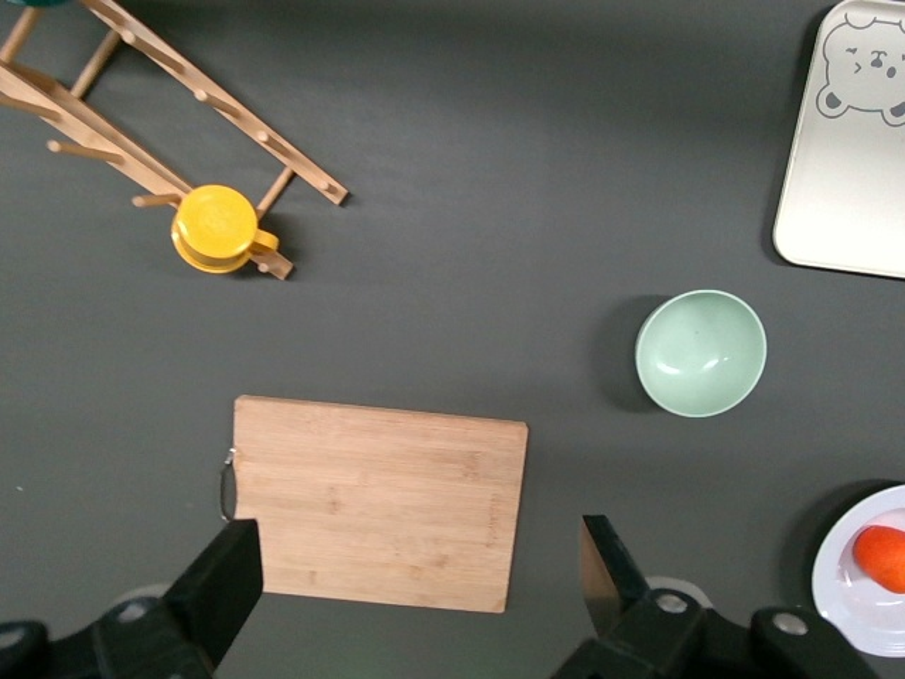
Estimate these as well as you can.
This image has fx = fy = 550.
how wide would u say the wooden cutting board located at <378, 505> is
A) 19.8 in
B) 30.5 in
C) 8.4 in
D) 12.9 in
D
